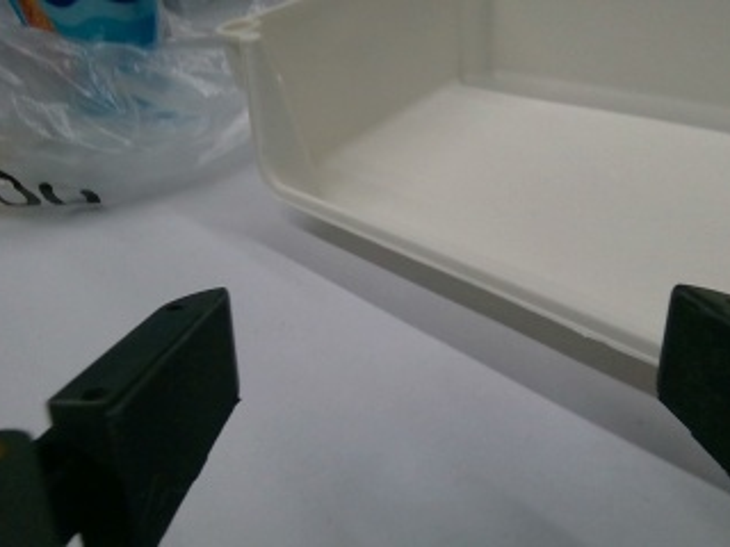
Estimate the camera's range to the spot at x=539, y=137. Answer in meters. Its depth is about 0.261 m.
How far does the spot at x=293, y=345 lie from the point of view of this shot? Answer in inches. The camera is 7.1 in from the spot at x=293, y=345.
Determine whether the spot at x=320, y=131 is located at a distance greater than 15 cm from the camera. yes
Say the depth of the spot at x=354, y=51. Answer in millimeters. The spot at x=354, y=51 sits about 263 mm away.
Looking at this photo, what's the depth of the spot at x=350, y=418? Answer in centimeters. 15.4 cm or so.
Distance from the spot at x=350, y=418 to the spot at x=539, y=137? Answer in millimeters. About 188 mm apart.
